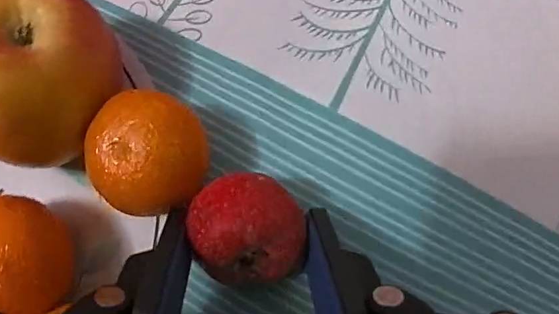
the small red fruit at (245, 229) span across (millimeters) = 33
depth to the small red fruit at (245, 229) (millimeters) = 101
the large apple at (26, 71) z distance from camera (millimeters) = 102
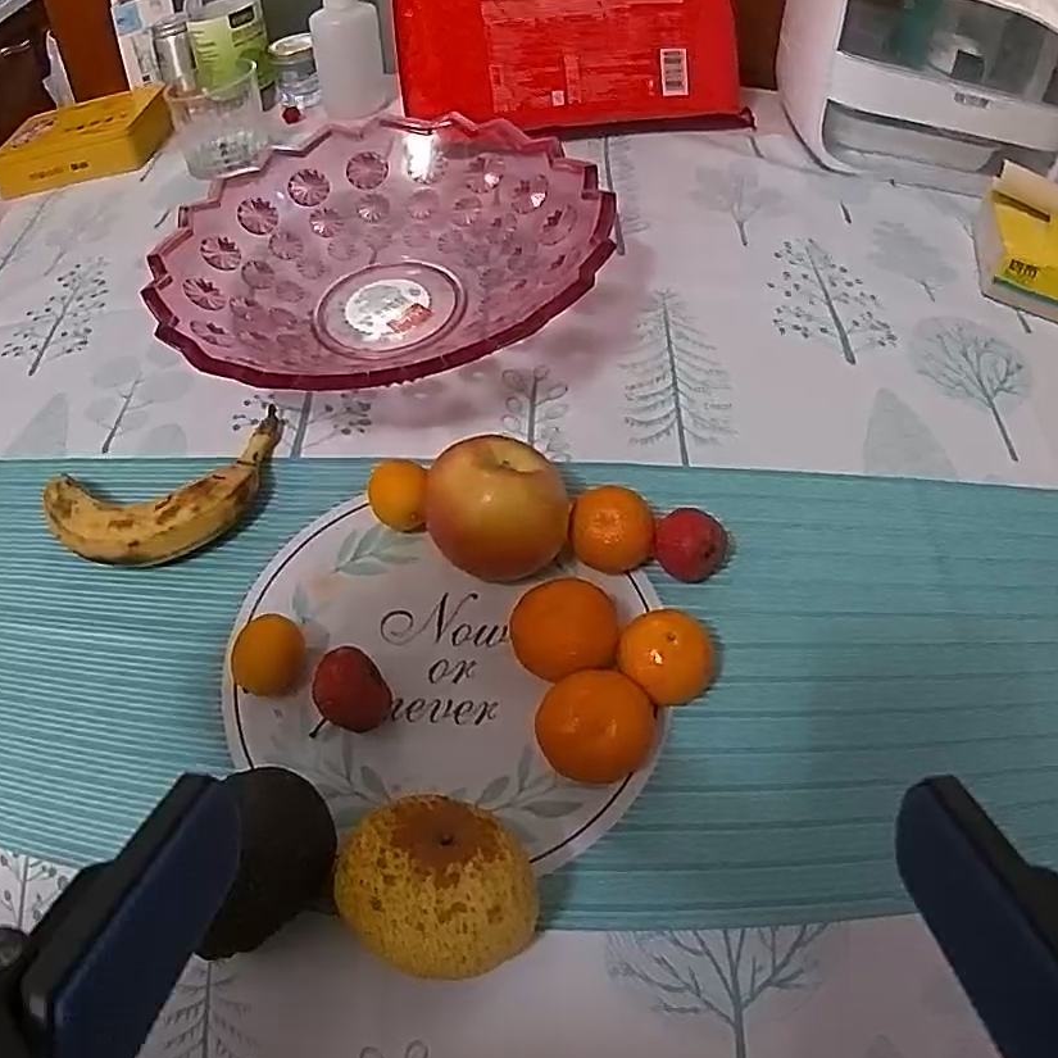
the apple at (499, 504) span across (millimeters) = 64
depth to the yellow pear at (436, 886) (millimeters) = 235
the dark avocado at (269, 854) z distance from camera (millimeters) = 248
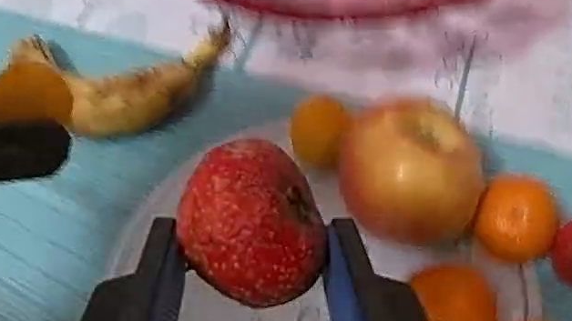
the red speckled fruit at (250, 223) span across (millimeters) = 28
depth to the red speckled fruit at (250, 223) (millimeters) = 104
